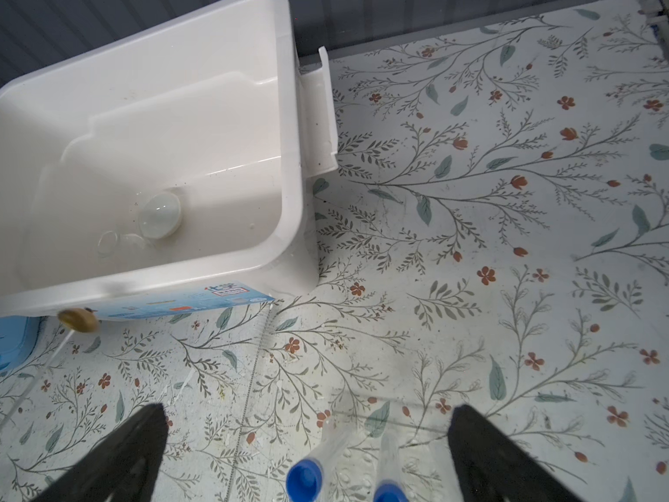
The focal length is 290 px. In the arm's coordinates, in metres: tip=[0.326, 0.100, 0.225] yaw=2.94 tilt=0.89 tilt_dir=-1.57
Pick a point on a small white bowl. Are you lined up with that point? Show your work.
Small white bowl: at (159, 214)
Going straight down, the gripper lands at: (358, 397)
Offset right in the image ≈ -0.255 m
Offset up in the image ≈ 0.216 m
Image right, in the arm's axes = (cos(yaw), sin(yaw)) = (cos(2.94), sin(2.94)) = (-0.980, 0.200)
Image up, in the arm's axes = (-sin(yaw), cos(yaw)) = (-0.200, -0.980)
Move = offset right × image right + offset up × image up = -0.255 × (-0.980, 0.200) + 0.216 × (-0.200, -0.980) = (0.207, -0.263) m
Goal = tip + move = (0.326, 0.100) + (0.207, -0.263) = (0.533, -0.163) m
Distance to move = √(0.207² + (-0.263)²) = 0.335 m
Lined up (within 0.02 m)? 0.335 ≥ 0.02, so no
